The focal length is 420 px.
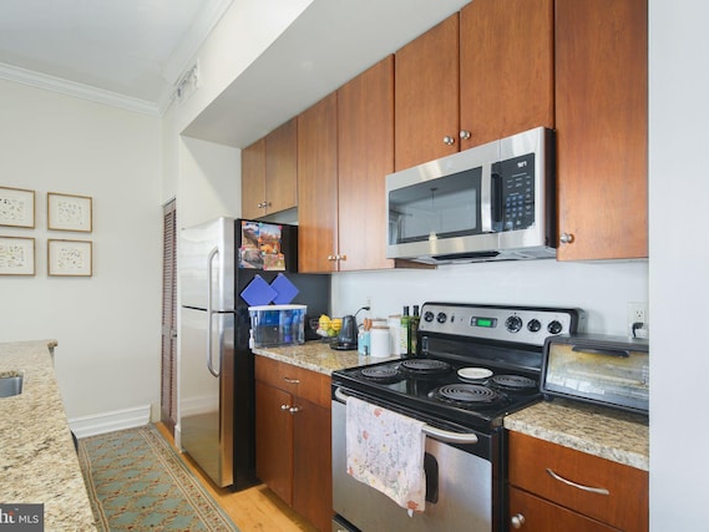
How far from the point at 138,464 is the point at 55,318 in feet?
4.35

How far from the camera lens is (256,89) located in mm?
2386

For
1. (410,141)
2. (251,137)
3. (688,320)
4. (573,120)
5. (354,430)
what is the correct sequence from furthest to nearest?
(251,137), (410,141), (354,430), (573,120), (688,320)

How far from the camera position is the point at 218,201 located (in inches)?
130

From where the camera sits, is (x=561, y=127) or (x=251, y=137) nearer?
(x=561, y=127)

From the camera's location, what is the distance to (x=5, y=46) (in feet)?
9.11

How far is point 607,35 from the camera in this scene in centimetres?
126

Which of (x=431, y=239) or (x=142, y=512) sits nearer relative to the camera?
(x=431, y=239)

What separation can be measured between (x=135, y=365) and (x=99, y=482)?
1.12 m

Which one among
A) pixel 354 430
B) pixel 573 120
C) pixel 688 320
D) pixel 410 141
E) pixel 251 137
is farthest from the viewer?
pixel 251 137

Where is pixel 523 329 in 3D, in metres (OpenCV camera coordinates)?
(0.71, 0.26, 1.73)

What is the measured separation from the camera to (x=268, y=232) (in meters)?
2.60

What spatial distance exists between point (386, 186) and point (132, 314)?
270 cm

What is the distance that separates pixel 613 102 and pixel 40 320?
12.5 ft

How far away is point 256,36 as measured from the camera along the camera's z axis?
204 cm

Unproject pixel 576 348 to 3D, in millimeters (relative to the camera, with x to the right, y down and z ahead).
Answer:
(687, 255, 1287)

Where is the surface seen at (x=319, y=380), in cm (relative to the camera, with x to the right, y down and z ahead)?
(-16, 53, 194)

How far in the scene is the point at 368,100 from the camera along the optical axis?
2.17m

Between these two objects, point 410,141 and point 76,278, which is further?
point 76,278

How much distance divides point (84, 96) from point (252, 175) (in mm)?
1524

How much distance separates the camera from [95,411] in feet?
11.2

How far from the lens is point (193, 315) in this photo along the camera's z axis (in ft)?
9.18

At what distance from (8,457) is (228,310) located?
1653mm
